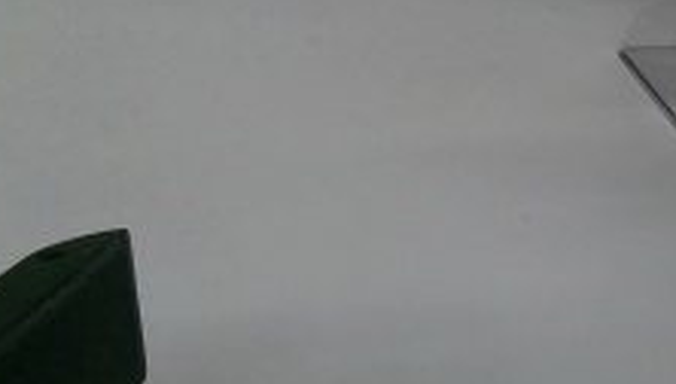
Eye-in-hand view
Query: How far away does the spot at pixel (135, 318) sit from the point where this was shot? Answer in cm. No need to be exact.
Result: Approximately 9 centimeters.
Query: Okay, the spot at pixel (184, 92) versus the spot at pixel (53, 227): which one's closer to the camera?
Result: The spot at pixel (53, 227) is nearer the lens.
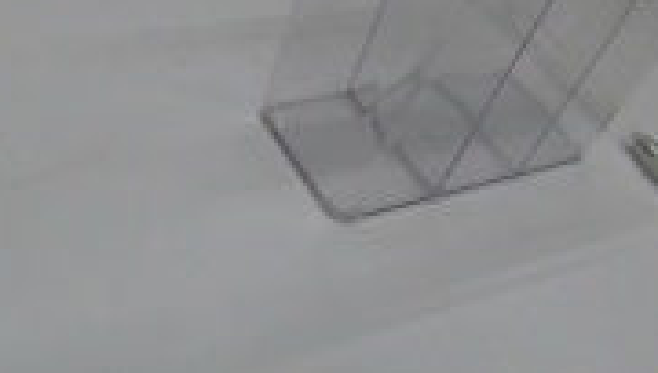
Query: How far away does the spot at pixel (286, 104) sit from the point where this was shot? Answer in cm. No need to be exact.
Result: Approximately 28 centimeters.
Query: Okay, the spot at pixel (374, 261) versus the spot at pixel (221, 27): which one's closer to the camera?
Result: The spot at pixel (374, 261) is nearer the lens.
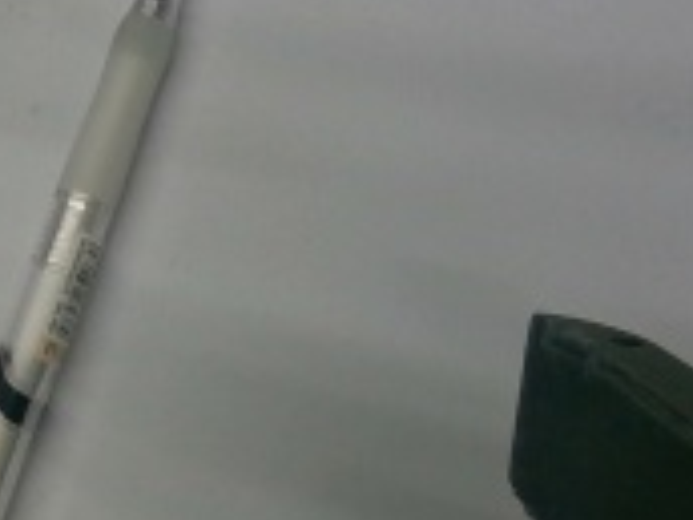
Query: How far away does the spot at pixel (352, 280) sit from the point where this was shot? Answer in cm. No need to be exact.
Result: Approximately 15 centimeters.
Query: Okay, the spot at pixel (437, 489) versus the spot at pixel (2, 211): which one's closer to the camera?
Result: The spot at pixel (437, 489) is nearer the lens.
